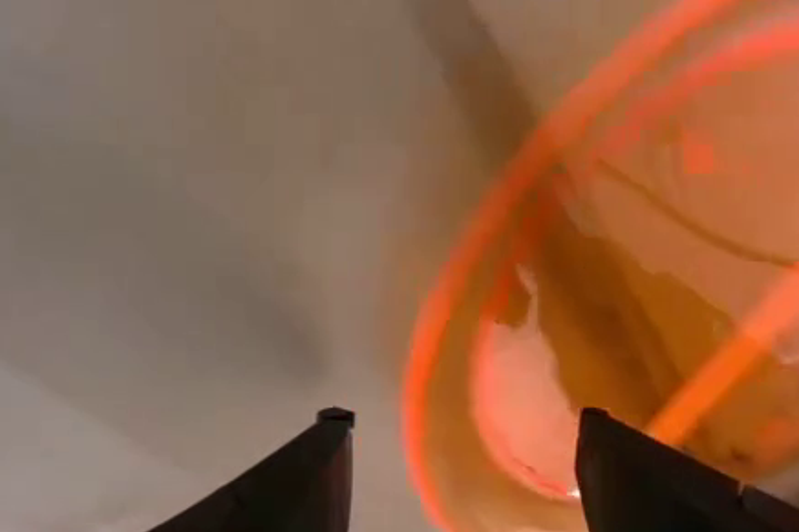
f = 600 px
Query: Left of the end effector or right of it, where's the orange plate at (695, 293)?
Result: right
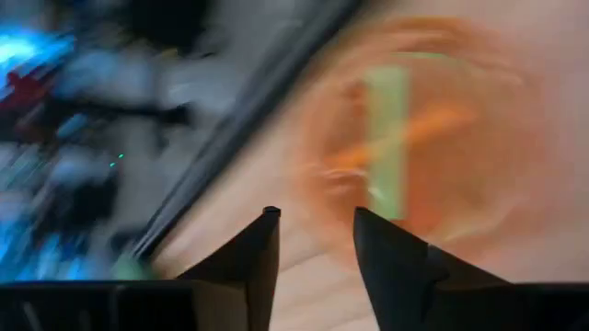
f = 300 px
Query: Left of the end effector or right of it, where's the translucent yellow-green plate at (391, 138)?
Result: right
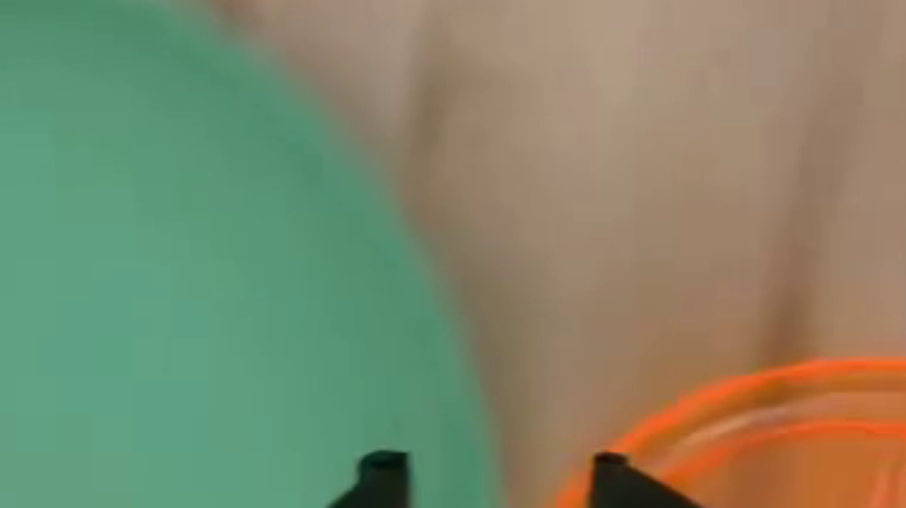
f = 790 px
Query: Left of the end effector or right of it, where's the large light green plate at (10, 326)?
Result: left
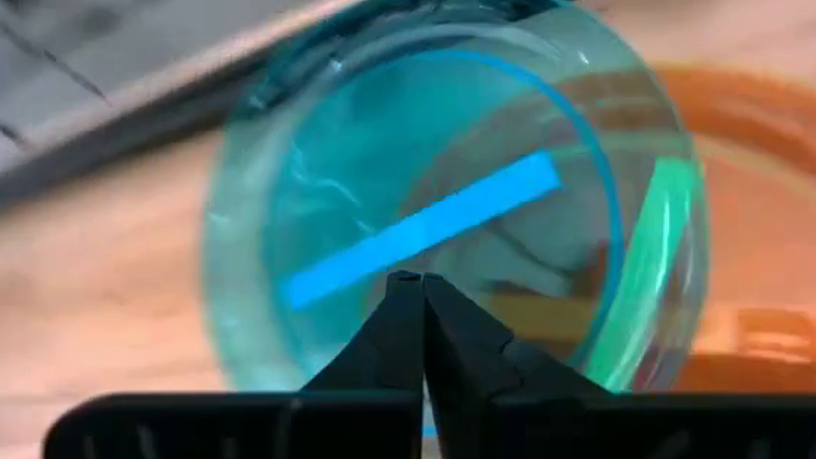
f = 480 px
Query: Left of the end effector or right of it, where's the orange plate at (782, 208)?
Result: right
